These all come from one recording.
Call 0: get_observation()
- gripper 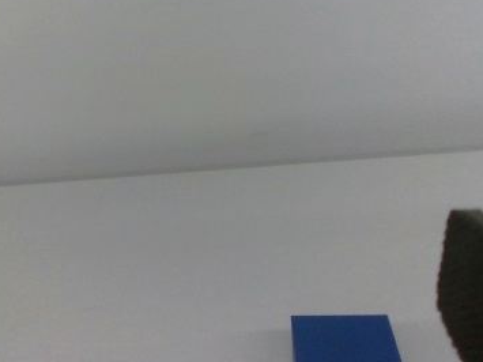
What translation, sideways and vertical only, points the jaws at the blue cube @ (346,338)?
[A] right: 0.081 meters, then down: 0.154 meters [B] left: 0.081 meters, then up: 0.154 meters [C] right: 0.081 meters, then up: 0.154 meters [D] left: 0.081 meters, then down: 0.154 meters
A

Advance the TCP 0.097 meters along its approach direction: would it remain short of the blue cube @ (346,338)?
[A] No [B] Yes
B

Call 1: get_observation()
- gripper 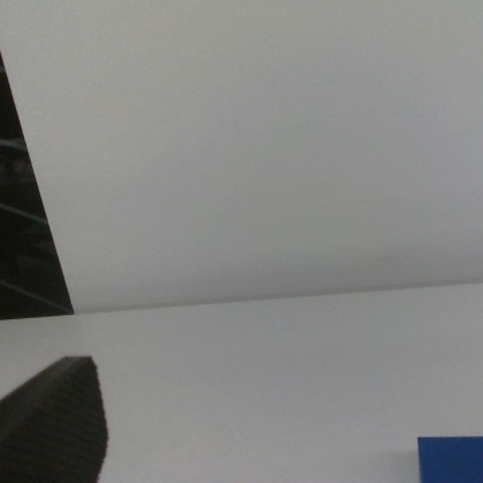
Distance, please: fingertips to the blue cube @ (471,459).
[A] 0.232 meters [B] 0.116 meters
A

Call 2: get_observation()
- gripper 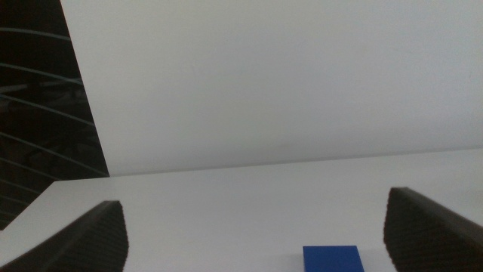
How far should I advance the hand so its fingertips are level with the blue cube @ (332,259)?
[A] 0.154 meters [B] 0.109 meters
A

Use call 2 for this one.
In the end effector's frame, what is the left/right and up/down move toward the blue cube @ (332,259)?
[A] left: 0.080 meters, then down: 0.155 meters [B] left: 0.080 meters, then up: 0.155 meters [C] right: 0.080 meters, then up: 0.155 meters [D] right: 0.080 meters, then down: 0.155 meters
D

